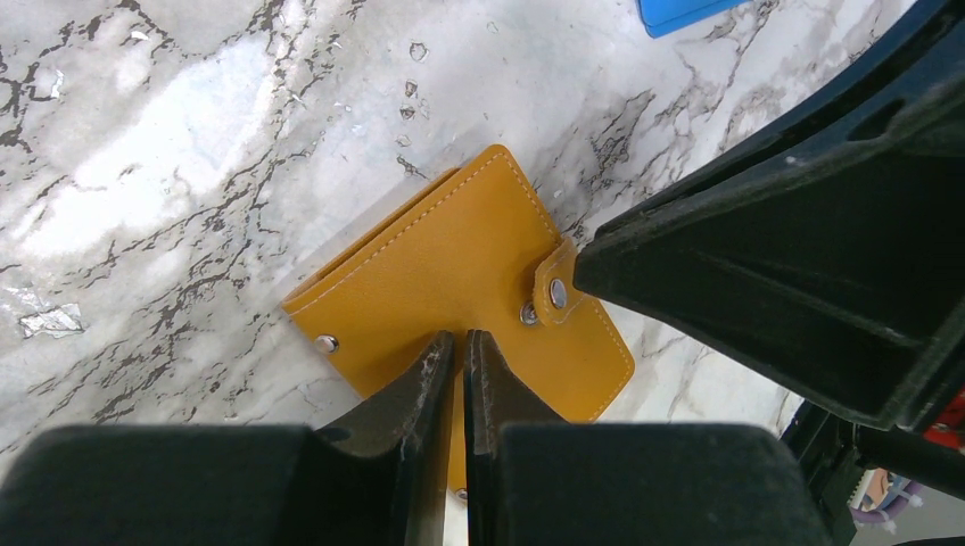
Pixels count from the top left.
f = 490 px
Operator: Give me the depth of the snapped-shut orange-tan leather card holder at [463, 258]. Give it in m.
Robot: Looks like 0.151 meters.
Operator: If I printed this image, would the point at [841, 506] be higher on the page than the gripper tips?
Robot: No.
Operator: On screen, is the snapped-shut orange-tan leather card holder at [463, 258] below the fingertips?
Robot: No.
